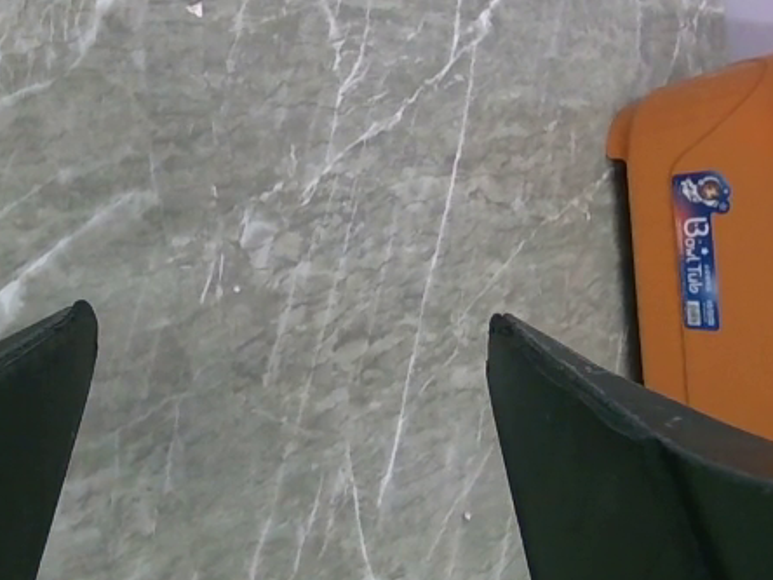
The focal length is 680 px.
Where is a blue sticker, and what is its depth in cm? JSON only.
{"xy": [704, 192], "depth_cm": 50.6}
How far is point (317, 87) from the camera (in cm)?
42.5
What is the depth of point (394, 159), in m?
0.46
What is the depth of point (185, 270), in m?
0.37
